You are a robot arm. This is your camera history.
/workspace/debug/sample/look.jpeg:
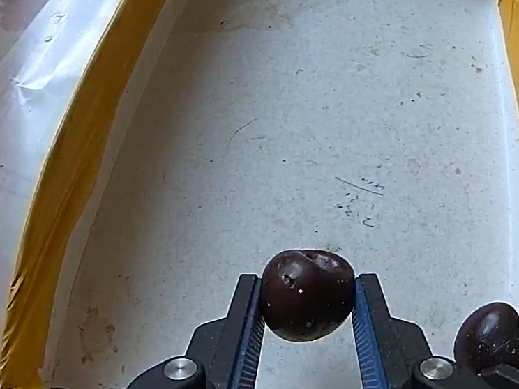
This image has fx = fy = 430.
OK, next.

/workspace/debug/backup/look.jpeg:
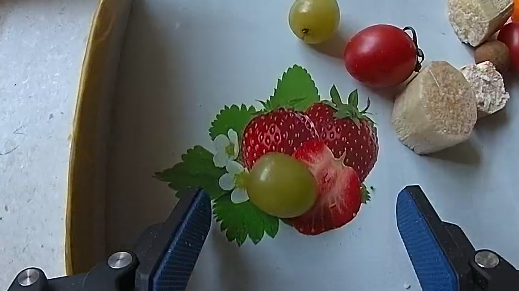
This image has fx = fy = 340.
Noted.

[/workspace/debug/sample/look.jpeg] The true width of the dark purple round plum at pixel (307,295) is 1.0 inches.
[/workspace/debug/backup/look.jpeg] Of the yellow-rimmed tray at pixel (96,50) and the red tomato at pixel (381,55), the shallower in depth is the yellow-rimmed tray.
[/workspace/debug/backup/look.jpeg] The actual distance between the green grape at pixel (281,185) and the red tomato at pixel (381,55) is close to 2.8 inches.
